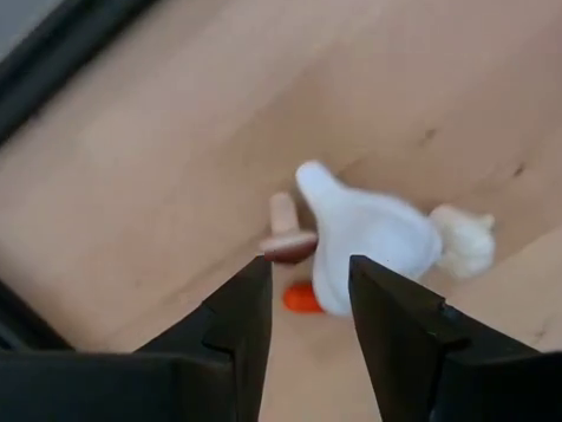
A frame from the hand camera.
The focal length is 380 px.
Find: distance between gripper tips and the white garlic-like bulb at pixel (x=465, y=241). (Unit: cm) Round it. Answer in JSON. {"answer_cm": 10}
